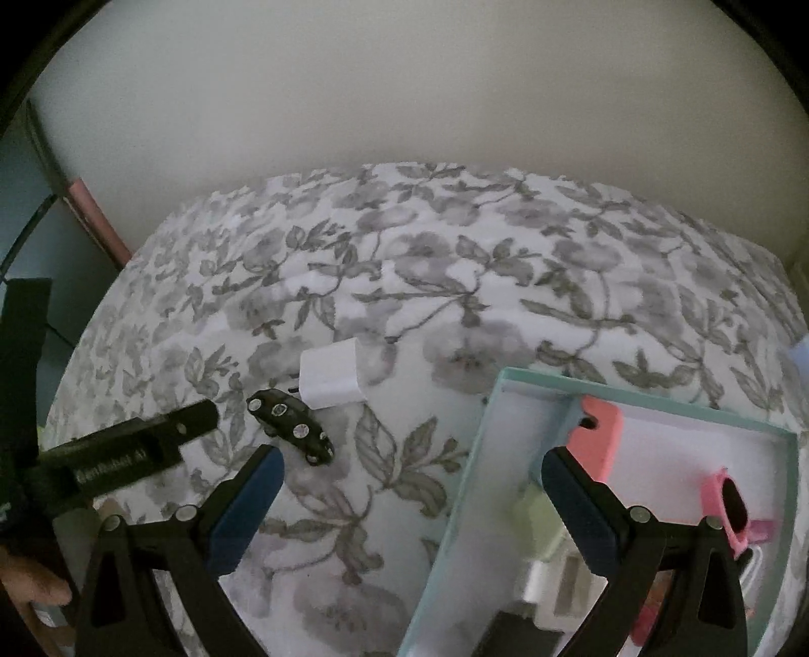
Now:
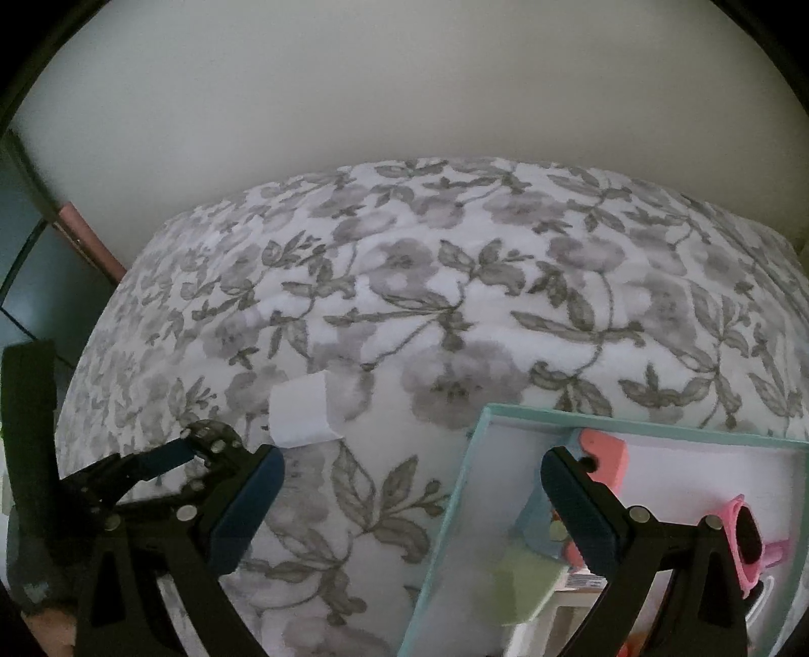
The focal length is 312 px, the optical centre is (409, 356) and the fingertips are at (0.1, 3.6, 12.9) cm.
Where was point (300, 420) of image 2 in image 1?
[328, 383]
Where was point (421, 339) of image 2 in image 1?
[442, 316]
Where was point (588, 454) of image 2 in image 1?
[589, 415]
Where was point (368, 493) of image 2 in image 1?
[390, 451]
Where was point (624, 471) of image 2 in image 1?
[619, 434]
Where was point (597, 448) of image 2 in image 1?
[596, 412]
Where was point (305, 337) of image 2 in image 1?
[333, 311]
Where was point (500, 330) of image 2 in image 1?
[512, 313]
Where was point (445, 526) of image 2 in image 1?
[462, 486]
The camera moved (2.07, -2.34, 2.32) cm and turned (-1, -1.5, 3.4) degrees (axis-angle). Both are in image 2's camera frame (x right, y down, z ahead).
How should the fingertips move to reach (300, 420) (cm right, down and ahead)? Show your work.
Match in image 1: (328, 383)
Lens distortion: too large to triangulate
Estimated depth: about 17.2 cm
Right of the camera: about -6.4 cm
Down from the camera: about 3.7 cm
Offset = (right, down, depth) - fingertips = (-6.4, 3.7, 17.2) - (0.1, 3.6, 12.9) = (-6.5, 0.1, 4.3) cm
Is that point where the fingertips would close? no
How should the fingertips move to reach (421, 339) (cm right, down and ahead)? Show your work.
Match in image 1: (442, 316)
Lens distortion: small
Without the rotation = (442, 316) rotated by (1, 1.5, -3.4) degrees = (448, 308)
Disparity in y = 308 - 339 = -31 px
Pixels from centre = 308 - 356 = -48 px
Depth = (focal length * move down - pixels from centre * move ahead) / disparity = (312 * (-2.34) - (-48) * 2.32) / (-31) = (-730.08 - (-111.36)) / (-31) = -618.72 / (-31) = 20.0 cm
Right of the camera = (x - centre x) * depth / focal length = (421 - 409) * 20.0 / 312 = 0.8 cm
Down from the camera = (y - centre y) * depth / focal length = (339 - 356) * 20.0 / 312 = -1.1 cm
Offset = (right, down, depth) - fingertips = (0.8, -1.1, 20.0) - (0.1, 3.6, 12.9) = (0.7, -4.7, 7.1) cm
Is that point where the fingertips would close? no
